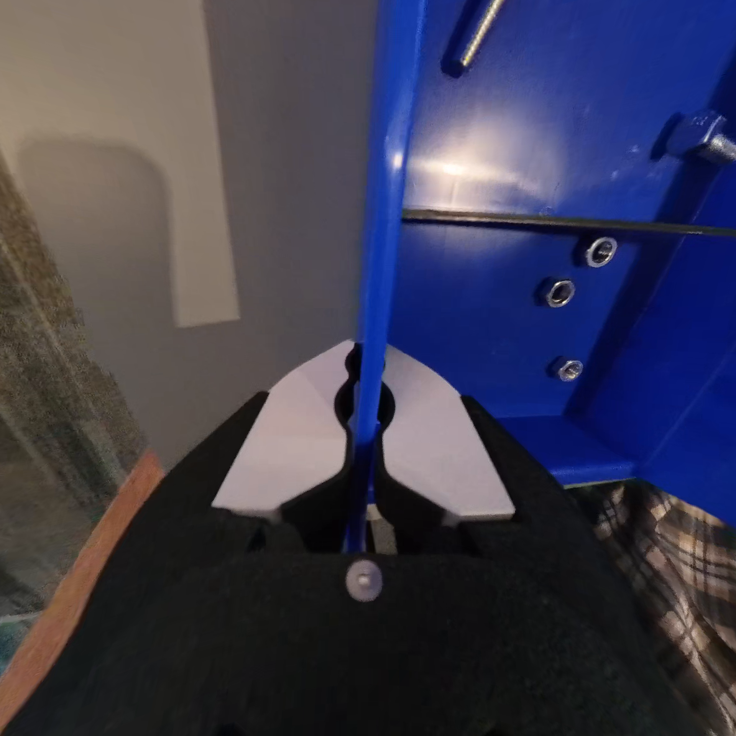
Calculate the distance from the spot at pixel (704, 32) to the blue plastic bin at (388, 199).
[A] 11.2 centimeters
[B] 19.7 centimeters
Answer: B
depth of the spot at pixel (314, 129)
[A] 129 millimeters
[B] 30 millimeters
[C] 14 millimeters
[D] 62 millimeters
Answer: A
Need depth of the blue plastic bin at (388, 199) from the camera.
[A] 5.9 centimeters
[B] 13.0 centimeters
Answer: A
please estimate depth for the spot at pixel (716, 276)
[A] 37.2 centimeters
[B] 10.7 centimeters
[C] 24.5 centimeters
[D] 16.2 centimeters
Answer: D
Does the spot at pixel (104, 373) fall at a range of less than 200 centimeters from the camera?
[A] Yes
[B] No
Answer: A
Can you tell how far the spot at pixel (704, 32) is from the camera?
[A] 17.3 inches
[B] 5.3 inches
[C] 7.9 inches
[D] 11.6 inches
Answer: B
